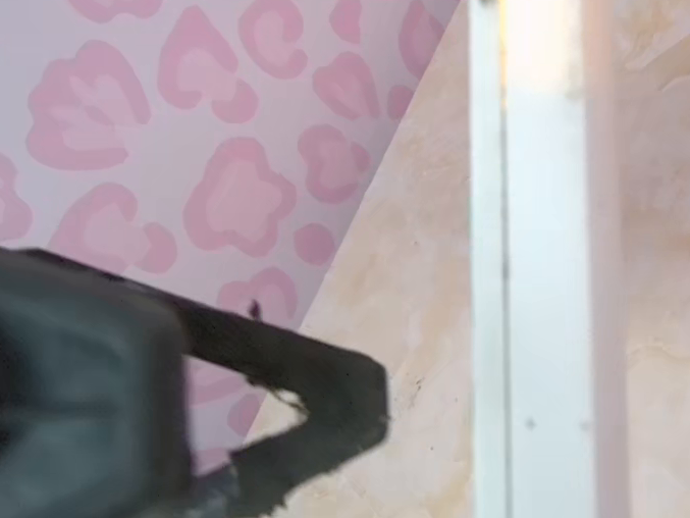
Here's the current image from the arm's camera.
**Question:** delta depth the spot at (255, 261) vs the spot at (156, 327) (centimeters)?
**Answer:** 56.0 cm

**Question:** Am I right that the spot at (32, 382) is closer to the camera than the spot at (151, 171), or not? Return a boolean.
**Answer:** true

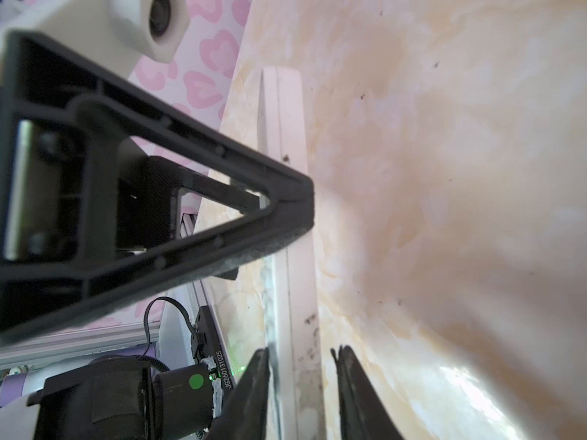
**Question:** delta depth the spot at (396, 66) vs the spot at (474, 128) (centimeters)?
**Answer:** 3.6 cm

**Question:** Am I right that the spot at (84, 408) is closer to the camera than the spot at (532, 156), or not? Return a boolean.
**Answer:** false

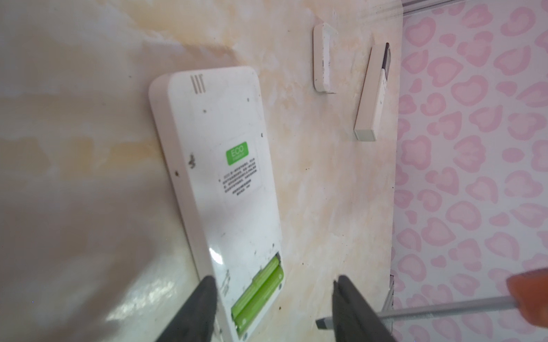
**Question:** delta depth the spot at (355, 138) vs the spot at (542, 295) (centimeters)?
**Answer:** 22.7 cm

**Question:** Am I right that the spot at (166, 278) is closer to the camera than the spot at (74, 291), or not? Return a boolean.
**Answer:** false

